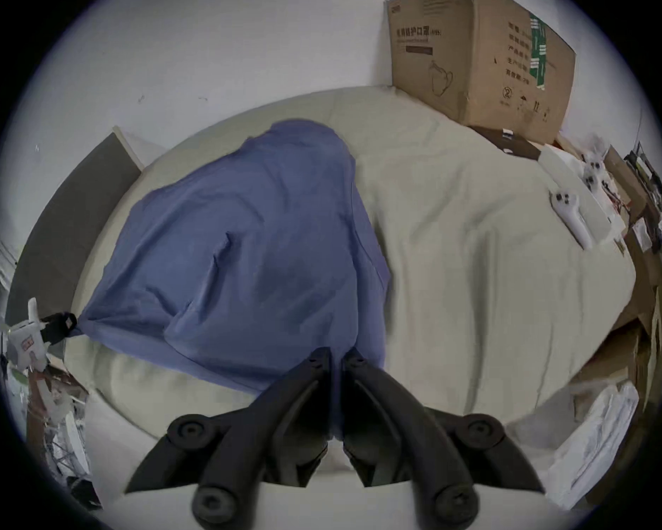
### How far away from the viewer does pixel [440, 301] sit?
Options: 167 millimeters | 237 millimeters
167 millimeters

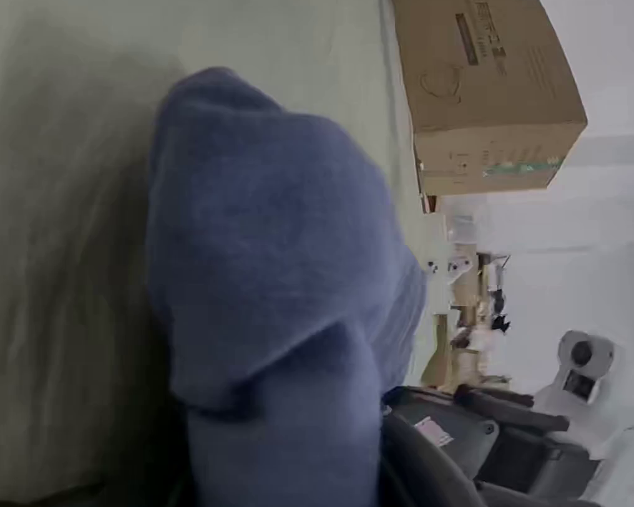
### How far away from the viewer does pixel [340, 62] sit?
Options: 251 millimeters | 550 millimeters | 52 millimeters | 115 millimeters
251 millimeters

